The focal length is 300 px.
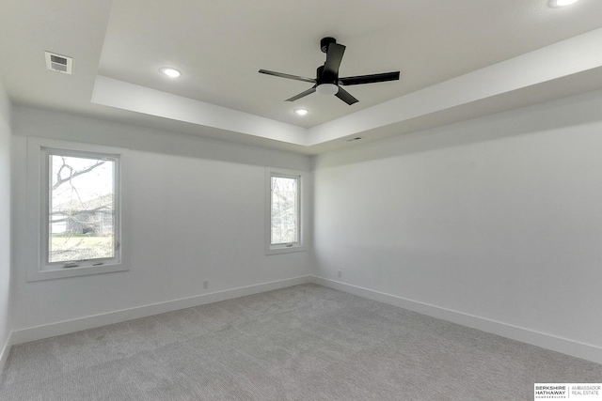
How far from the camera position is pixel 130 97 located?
323cm

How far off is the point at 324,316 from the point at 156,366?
198cm

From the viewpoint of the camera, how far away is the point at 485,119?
3.45 metres

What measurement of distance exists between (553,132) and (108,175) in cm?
501

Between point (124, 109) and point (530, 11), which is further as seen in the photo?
point (124, 109)

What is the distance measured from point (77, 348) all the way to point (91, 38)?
2824 mm

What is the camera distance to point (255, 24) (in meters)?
2.25

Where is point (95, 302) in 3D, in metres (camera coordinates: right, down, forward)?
(-2.41, 1.20, 3.46)

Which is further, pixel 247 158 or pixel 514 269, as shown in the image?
pixel 247 158

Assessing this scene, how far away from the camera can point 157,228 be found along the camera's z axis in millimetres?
3939

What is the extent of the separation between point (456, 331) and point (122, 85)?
4.59 m

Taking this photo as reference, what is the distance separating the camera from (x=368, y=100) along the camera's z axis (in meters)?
3.75

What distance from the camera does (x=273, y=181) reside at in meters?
5.36

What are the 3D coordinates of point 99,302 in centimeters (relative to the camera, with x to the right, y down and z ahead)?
(-238, 121, 349)

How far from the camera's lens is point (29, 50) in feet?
6.63

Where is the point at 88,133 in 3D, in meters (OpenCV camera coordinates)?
(-2.49, -0.78, 3.47)

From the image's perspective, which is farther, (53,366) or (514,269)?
(514,269)

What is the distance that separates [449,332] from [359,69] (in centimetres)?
301

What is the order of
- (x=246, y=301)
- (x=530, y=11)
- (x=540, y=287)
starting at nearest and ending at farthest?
(x=530, y=11)
(x=540, y=287)
(x=246, y=301)

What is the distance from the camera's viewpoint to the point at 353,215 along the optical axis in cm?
493

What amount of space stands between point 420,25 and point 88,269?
4152 mm

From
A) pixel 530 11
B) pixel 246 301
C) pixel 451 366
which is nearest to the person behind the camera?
pixel 530 11

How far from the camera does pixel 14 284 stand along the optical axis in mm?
3035
